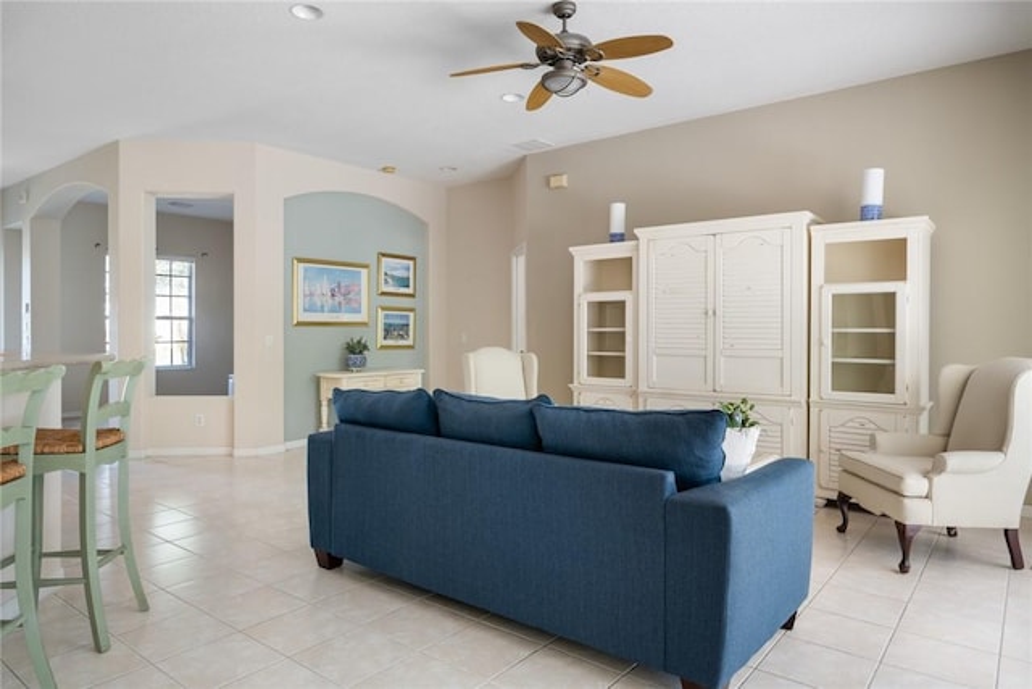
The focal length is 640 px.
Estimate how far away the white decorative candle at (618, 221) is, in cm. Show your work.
Opposite edges: (617, 201), (616, 242)
Real size ≈ 33.4 cm
Apparent size = √((617 − 616)² + (242 − 201)²) = 41 px
Distance from the camera = focal length × real size ÷ apparent size = 640 × 33.4 ÷ 41 = 521.4 cm
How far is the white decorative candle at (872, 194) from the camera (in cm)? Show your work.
Opposite edges: (874, 167), (870, 220)
Real size ≈ 34.4 cm
Apparent size = √((874 − 870)² + (220 − 167)²) = 53 px
Distance from the camera = focal length × real size ÷ apparent size = 640 × 34.4 ÷ 53 = 415.4 cm
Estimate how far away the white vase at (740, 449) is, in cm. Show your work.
Opposite edges: (742, 427), (739, 476)
Real size ≈ 17.9 cm
Apparent size = √((742 − 739)² + (476 − 427)²) = 49 px
Distance from the camera = focal length × real size ÷ apparent size = 640 × 17.9 ÷ 49 = 233.8 cm
